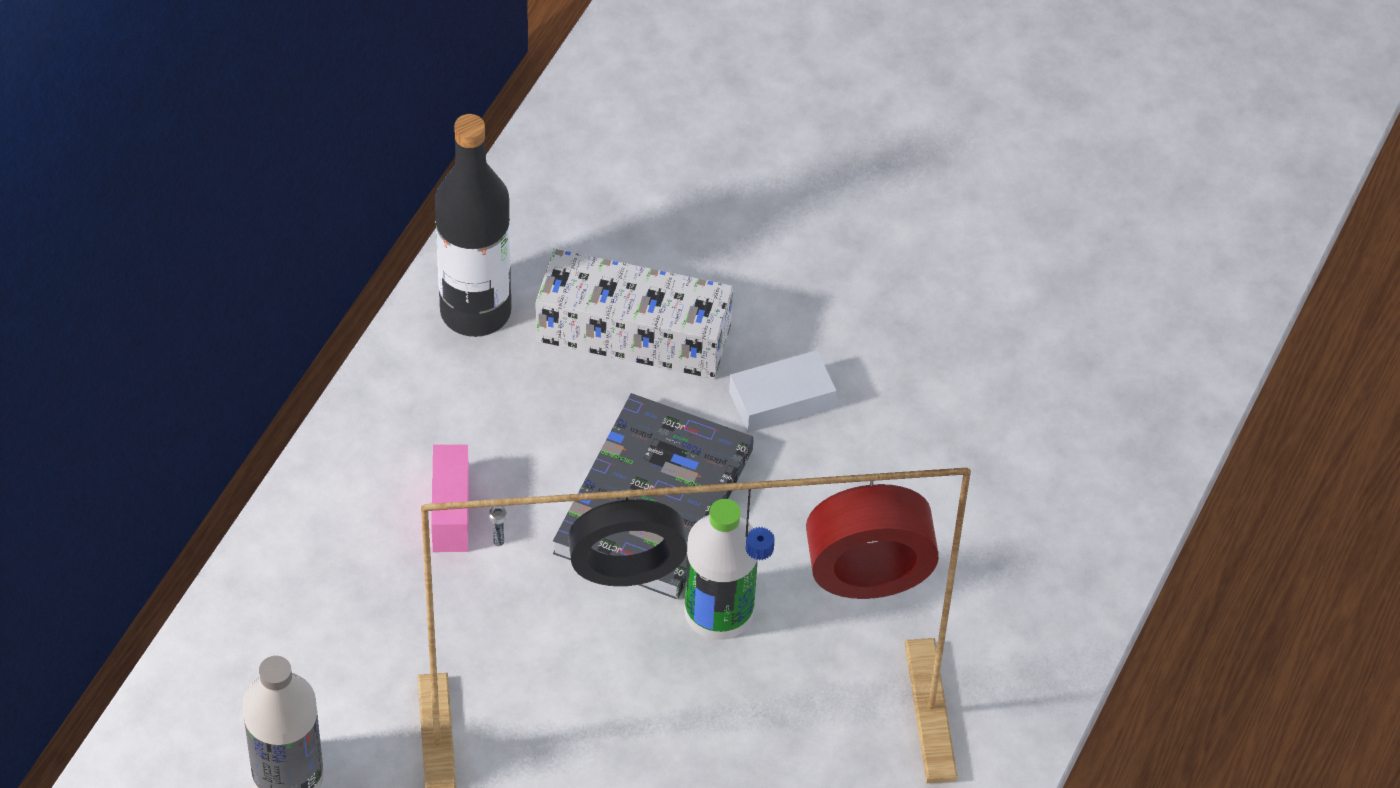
How far does the block at x=450, y=489 lie from the point of view of this shot? Roughly is fine. Don't use digits.
=> Twelve feet
How far does the box at x=634, y=313 lie from the point of view of this shot? Roughly is fine. Don't use digits.
=> Thirteen feet
How far does the bolt at x=498, y=524 lie from the point of view of this shot? Roughly is fine. Don't use digits.
=> Eleven feet
